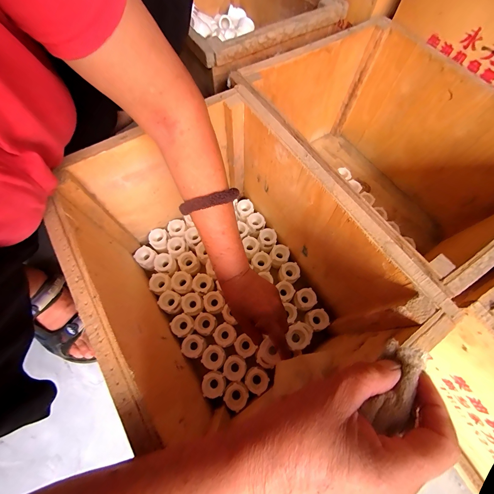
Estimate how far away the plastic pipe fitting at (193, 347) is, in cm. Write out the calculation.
Edge pixels: (181, 346), (206, 346)
Real size ~ 4.5 cm
Apparent size = 206 - 181 = 25 px
Focal length ~ 240 px
Distance from the camera = focal length * real size / apparent size = 240 * 4.5 / 25 = 43.2 cm
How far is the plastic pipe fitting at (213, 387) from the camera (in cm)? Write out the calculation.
Edge pixels: (213, 371), (213, 399)
Real size ~ 4.6 cm
Apparent size = 399 - 371 = 28 px
Distance from the camera = focal length * real size / apparent size = 240 * 4.6 / 28 = 39.4 cm
